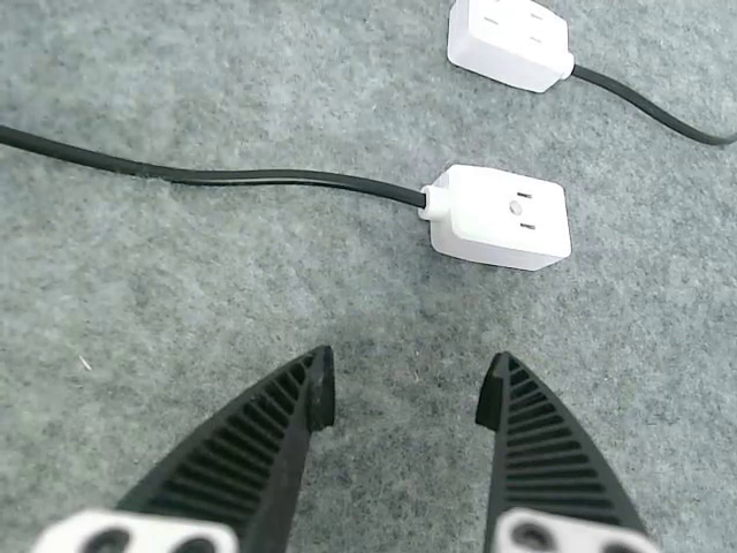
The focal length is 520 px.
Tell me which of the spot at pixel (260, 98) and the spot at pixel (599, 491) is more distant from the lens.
the spot at pixel (260, 98)
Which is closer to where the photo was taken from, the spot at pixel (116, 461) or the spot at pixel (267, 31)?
the spot at pixel (116, 461)
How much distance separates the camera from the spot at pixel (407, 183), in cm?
roughly 19.4 cm
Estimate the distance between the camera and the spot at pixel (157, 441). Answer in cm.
roughly 14.1 cm
